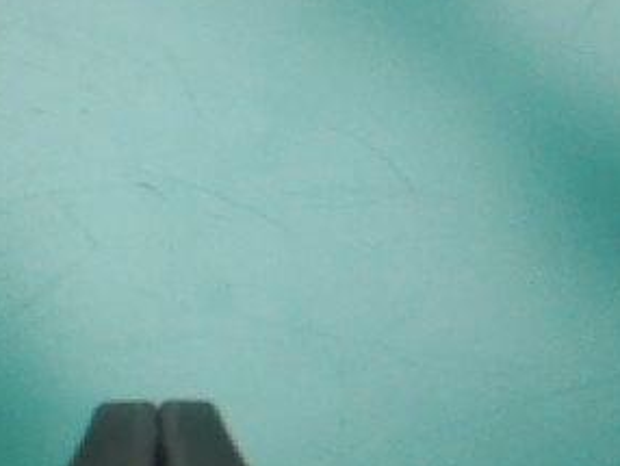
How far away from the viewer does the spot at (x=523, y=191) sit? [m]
0.368
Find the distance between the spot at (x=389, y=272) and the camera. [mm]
352
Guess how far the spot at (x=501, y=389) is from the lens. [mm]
359
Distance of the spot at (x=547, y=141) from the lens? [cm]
37.2
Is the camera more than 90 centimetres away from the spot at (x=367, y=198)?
No
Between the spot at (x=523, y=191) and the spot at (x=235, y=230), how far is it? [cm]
9.8
